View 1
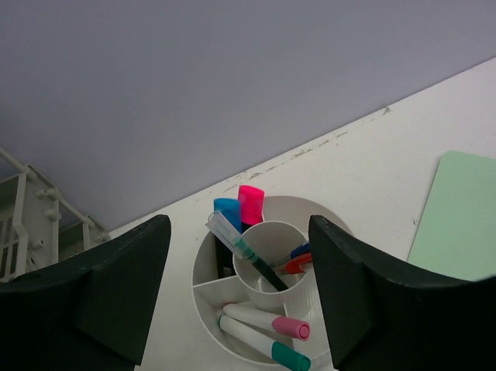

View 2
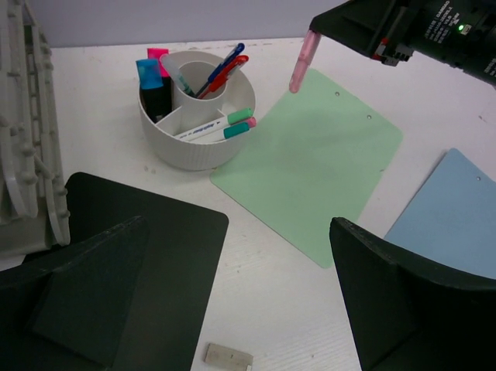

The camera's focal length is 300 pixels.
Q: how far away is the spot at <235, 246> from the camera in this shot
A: 40.6 cm
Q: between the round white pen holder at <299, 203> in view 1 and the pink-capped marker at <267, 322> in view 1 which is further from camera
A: the round white pen holder
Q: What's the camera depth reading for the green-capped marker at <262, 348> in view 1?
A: 22.5 cm
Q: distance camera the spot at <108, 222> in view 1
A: 41.4 cm
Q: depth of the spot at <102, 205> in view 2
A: 38.6 cm
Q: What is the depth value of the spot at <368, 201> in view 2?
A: 48.5 cm
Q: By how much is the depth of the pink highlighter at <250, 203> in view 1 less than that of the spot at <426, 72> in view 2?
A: 38.9 cm
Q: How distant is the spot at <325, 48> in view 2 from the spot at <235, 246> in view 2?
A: 45.1 cm
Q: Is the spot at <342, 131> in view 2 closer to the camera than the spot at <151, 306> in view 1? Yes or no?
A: no
